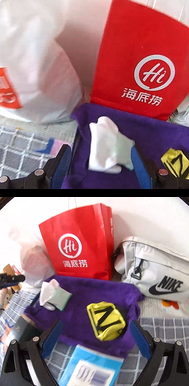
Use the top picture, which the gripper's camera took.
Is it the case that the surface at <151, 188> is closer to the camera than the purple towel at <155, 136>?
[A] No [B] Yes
B
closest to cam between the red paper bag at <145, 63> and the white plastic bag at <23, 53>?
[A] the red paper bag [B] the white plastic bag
B
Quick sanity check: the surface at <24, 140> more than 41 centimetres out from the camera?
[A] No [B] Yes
A
